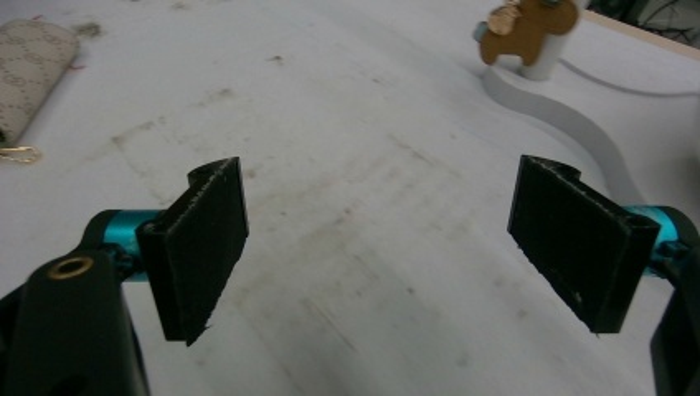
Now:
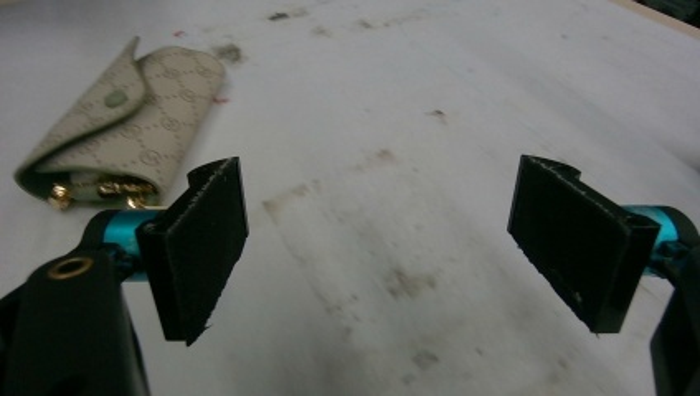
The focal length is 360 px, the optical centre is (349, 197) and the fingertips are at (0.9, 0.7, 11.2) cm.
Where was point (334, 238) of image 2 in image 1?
[175, 155]
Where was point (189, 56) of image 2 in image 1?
[36, 27]
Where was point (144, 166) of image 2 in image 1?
out of view
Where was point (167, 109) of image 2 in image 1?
[10, 69]
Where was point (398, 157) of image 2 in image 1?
[237, 93]
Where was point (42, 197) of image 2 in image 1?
out of view
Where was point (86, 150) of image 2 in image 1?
out of view
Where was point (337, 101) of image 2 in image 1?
[188, 58]
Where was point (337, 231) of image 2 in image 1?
[177, 150]
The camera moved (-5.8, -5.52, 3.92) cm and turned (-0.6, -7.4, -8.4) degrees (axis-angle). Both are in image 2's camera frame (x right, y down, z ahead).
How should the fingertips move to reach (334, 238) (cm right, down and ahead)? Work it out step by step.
Same point in image 1: (175, 155)
Lens distortion: small
With the camera's turn undone = (175, 155) rotated by (0.6, 7.4, 8.4) degrees = (237, 133)
Disparity in y = 133 − 238 = -105 px
Pixels from centre = 133 − 197 = -64 px
Depth = (focal length × move down − pixels from centre × move ahead) / disparity = (360 × (-5.52) − (-64) × 3.92) / (-105) = (-1987.2 − (-250.88)) / (-105) = -1736.32 / (-105) = 16.5 cm
Right of the camera = (x − centre x) × depth / focal length = (334 − 349) × 16.5 / 360 = -0.7 cm
Down from the camera = (y − centre y) × depth / focal length = (238 − 197) × 16.5 / 360 = 1.9 cm
From the fingertips = (right, down, depth) − fingertips = (-0.7, 1.9, 16.5) − (0.9, 0.7, 11.2) = (-1.6, 1.2, 5.3) cm
Between the fingers? no
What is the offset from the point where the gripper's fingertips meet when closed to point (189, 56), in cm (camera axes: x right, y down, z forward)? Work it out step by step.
Same point in image 1: (36, 27)
Lens distortion: small
With the camera's turn undone = (36, 27) rotated by (0.6, 7.4, 8.4) degrees = (133, 1)
Disparity in x = 133 − 189 = -56 px
Pixels from centre = 133 − 349 = -216 px
Depth = (focal length × move right − pixels from centre × move ahead) / disparity = (360 × (-5.8) − (-216) × 3.92) / (-56) = (-2088 − (-846.72)) / (-56) = -1241.28 / (-56) = 22.2 cm
Right of the camera = (x − centre x) × depth / focal length = (189 − 349) × 22.2 / 360 = -9.9 cm
Down from the camera = (y − centre y) × depth / focal length = (56 − 197) × 22.2 / 360 = -8.7 cm
From the fingertips = (right, down, depth) − fingertips = (-9.9, -8.7, 22.2) − (0.9, 0.7, 11.2) = (-10.8, -9.4, 11.0) cm
Between the fingers? no
